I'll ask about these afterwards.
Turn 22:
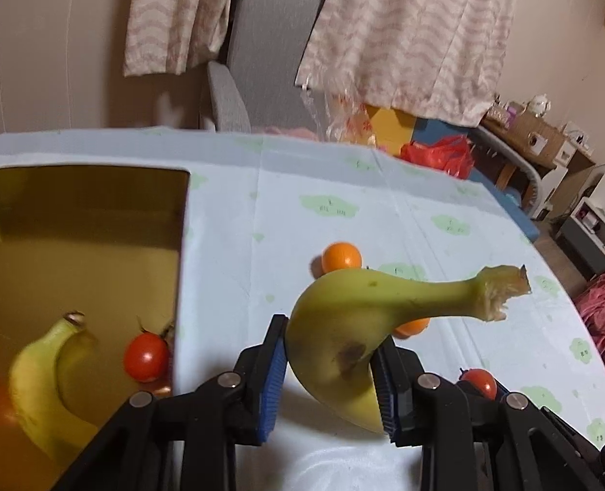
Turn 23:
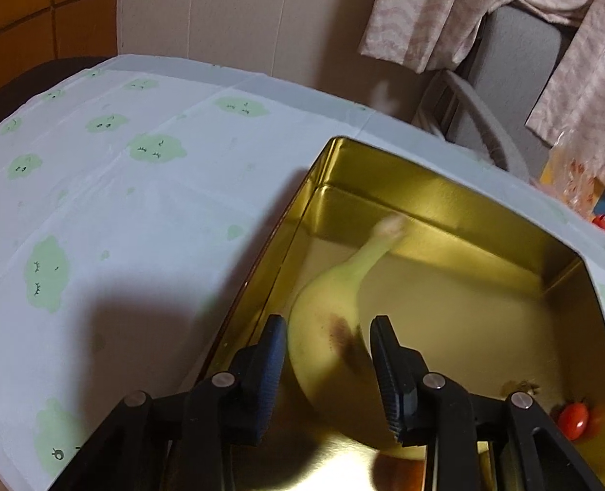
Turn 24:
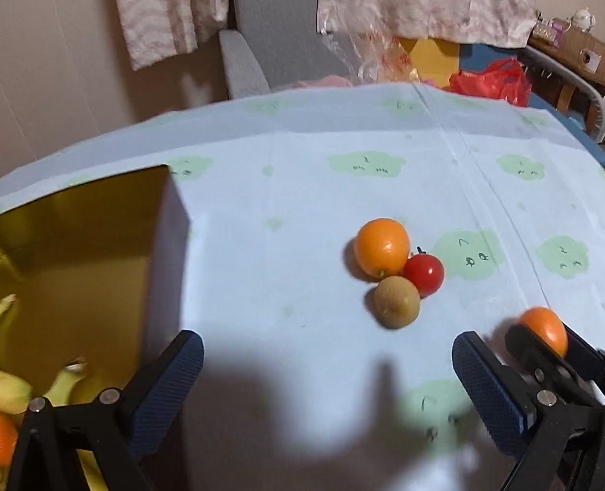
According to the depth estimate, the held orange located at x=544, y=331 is 12.4 cm from the camera.
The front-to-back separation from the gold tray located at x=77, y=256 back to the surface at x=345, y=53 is 34.0 cm.
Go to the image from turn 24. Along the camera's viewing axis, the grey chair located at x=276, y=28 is 68.7 cm out.
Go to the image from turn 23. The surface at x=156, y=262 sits 18.1 cm from the camera.
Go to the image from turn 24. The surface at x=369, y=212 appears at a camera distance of 22.4 cm.
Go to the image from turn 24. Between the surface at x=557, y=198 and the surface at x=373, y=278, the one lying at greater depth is the surface at x=557, y=198.
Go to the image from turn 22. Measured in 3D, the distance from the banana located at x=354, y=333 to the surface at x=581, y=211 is 257.3 cm.
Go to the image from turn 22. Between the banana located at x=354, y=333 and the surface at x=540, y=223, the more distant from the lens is the surface at x=540, y=223.
